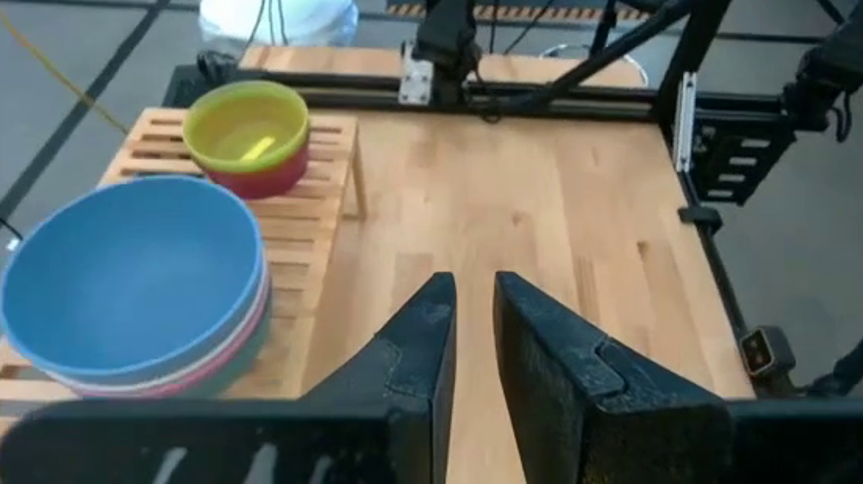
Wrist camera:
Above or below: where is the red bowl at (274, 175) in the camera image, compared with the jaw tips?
Above
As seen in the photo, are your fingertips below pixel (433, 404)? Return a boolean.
False
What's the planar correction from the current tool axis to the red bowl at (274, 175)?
6.5 in left, 3.1 in down
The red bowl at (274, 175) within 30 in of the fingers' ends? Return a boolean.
True
